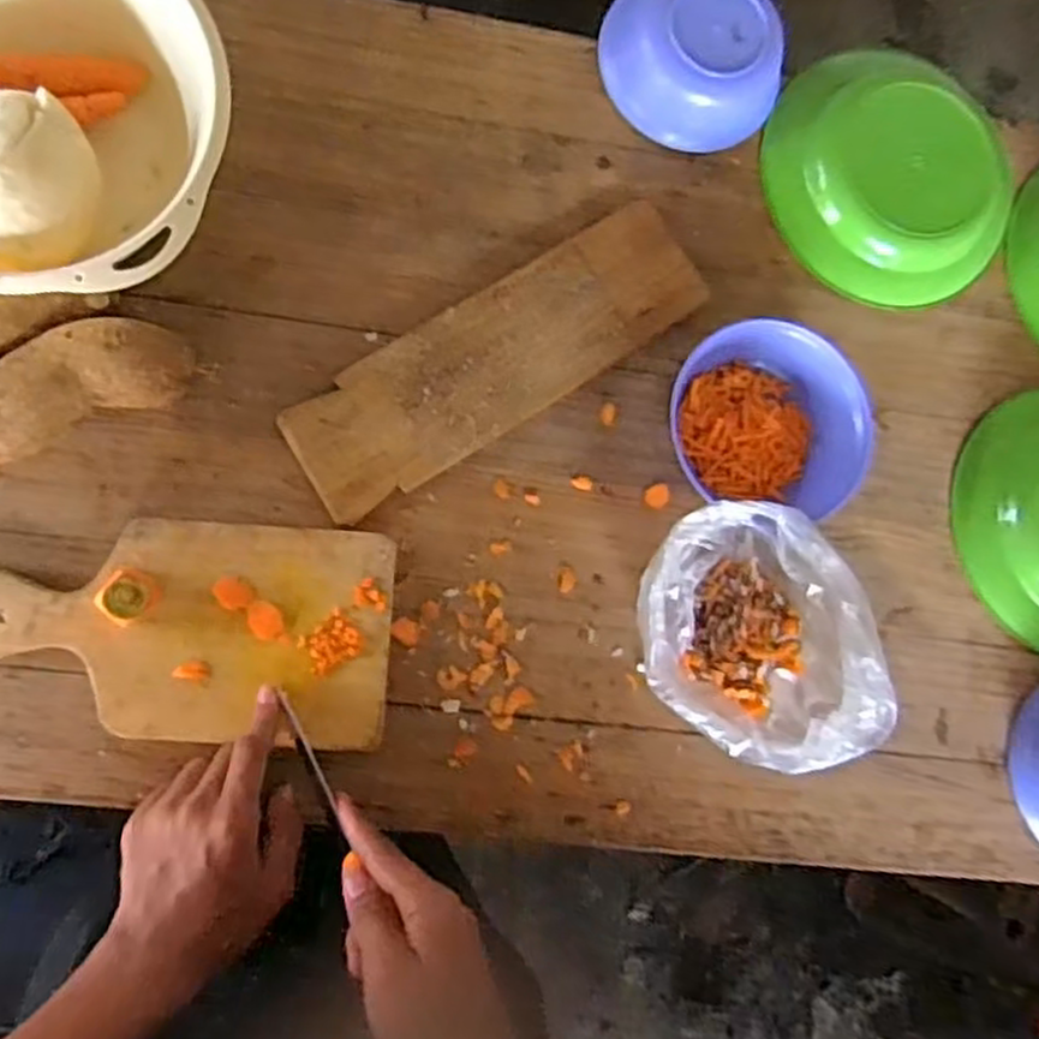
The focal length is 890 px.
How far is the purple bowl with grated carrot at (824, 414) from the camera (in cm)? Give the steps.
Edges: (670, 422), (876, 423)
Real size ~ 15.0 cm
Size in pixels = sqrt((876 - 670)**2 + (423 - 422)**2) = 206 px
Depth = focal length * real size / size in pixels = 890 * 15.0 / 206 = 64.8 cm
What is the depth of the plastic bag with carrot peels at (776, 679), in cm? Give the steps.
Edges: (767, 503), (767, 771)
Real size ~ 18.2 cm
Size in pixels = 771 - 503 = 268 px
Depth = focal length * real size / size in pixels = 890 * 18.2 / 268 = 60.4 cm
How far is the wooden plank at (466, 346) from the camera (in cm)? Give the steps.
Edges: (304, 474), (683, 249)
Real size ~ 31.7 cm
Size in pixels = sqrt((683 - 304)**2 + (474 - 249)**2) = 441 px
Depth = focal length * real size / size in pixels = 890 * 31.7 / 441 = 64.0 cm
